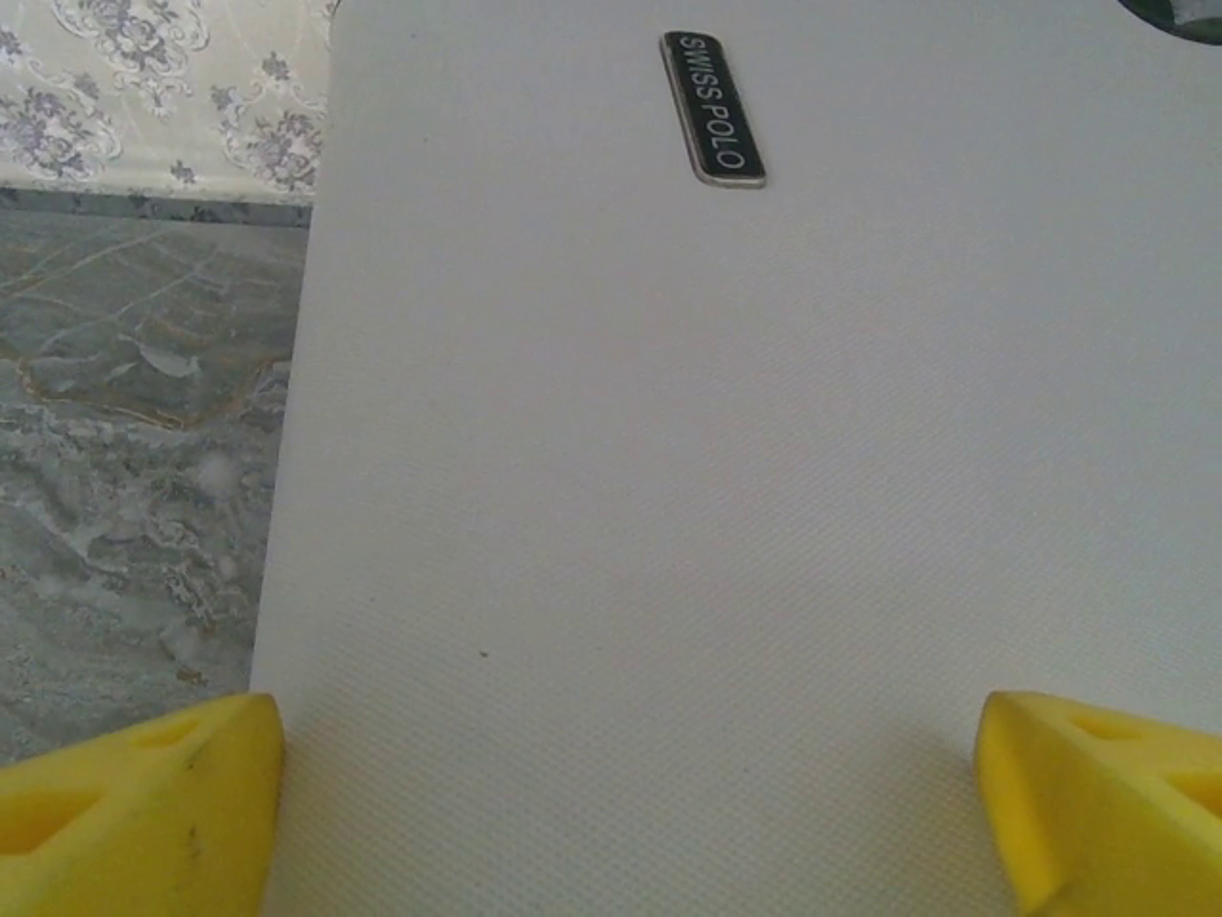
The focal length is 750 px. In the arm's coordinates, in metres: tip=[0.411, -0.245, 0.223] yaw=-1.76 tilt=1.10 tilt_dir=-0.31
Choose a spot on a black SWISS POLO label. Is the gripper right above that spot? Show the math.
Black SWISS POLO label: pixel (713, 134)
Where the gripper would land: (624, 749)
Offset right in the image ≈ 0.015 m
Offset up in the image ≈ 0.119 m
Image right, in the arm's axes = (cos(yaw), sin(yaw)) = (cos(-1.76), sin(-1.76)) = (-0.188, -0.982)
Image up, in the arm's axes = (-sin(yaw), cos(yaw)) = (0.982, -0.188)
Move = offset right * image right + offset up * image up = 0.015 * (-0.188, -0.982) + 0.119 * (0.982, -0.188) = (0.114, -0.037) m
Target = tip + move = (0.411, -0.245) + (0.114, -0.037) = (0.525, -0.282) m
Distance to move = sqrt(0.114^2 + (-0.037)^2) = 0.120 m
Lined up (within 0.02 m)? 0.120 >= 0.02, so no
